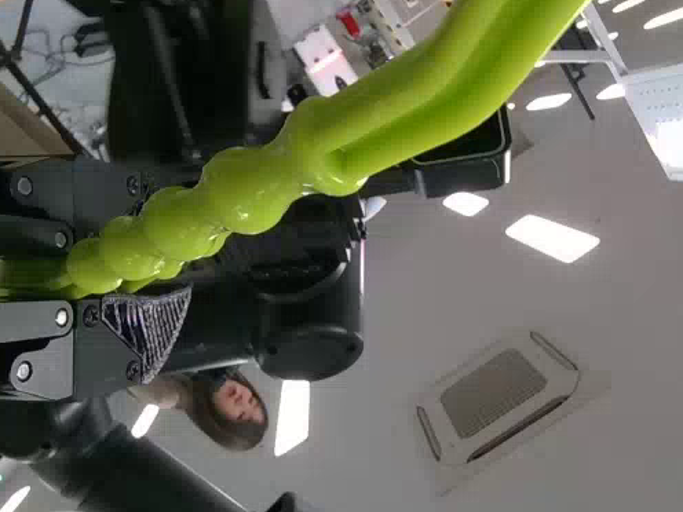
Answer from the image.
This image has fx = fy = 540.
[INFO] which nearer point column 33, row 52 or point column 610, row 128: Point column 33, row 52
[INFO] distance between point column 430, row 384 and point column 667, row 98: 2.79 meters
[INFO] which farther point column 667, row 98 or point column 90, row 44: Point column 90, row 44
[INFO] measured distance point column 64, row 40 to point column 33, row 52: 0.16 meters
[INFO] point column 64, row 40 depth value: 2.79 meters
[INFO] point column 430, row 384 camera depth: 3.33 meters
[INFO] point column 90, row 44–point column 671, row 443 distance: 3.38 meters
[INFO] lens-to-point column 671, row 443 distance: 2.07 meters
